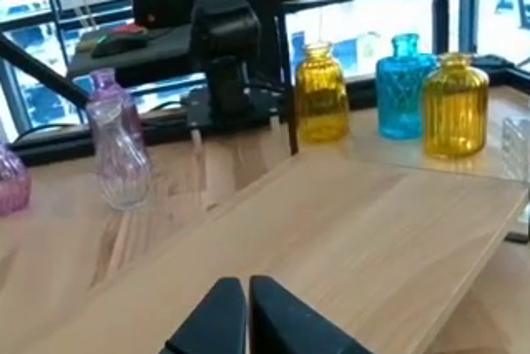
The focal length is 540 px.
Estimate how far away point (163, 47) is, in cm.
112.0
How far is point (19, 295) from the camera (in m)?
0.460
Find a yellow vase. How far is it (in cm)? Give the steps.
Location: (457, 83)
Endpoints: (455, 54), (455, 157)
Apparent span = 157 - 54 = 103 px
True span ≈ 10.1 cm
Depth = focal length × true span / apparent span = 540 × 10.1 / 103 = 53.0 cm
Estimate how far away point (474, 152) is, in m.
0.542
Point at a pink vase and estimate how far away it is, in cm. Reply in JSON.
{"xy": [0, 175], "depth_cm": 60.7}
